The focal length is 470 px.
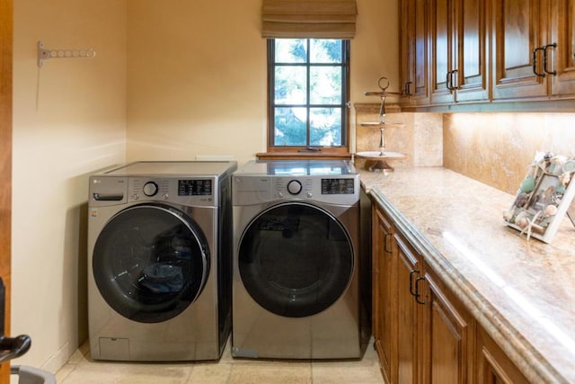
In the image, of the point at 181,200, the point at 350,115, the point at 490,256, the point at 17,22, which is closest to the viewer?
the point at 490,256

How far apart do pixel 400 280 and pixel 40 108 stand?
1837mm

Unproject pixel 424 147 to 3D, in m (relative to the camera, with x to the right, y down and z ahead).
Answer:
(0.98, -0.31, 3.36)

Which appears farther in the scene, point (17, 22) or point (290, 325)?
point (290, 325)

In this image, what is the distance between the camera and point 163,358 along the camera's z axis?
254cm

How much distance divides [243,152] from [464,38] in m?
1.74

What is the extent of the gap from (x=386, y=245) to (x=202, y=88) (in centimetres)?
184

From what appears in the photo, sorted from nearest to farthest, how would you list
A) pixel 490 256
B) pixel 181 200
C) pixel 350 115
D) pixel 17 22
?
pixel 490 256 < pixel 17 22 < pixel 181 200 < pixel 350 115

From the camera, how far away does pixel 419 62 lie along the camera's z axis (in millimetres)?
2787

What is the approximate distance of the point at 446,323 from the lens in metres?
1.29

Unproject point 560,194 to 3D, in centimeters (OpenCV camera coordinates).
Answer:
(80, 1, 138)

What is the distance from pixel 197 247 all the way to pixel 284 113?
4.34ft

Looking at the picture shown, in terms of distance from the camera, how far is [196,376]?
2445 millimetres

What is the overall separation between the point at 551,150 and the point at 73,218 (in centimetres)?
236

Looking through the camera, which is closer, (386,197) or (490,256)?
(490,256)

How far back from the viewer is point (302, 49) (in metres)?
3.33

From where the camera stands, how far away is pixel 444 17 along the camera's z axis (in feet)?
7.52

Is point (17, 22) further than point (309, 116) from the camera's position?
No

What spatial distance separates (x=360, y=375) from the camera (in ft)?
8.00

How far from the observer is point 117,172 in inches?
103

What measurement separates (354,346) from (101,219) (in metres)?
1.51

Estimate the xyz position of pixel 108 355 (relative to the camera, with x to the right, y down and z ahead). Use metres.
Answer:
(-0.97, 0.88, 2.54)

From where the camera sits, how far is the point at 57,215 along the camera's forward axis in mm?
2424
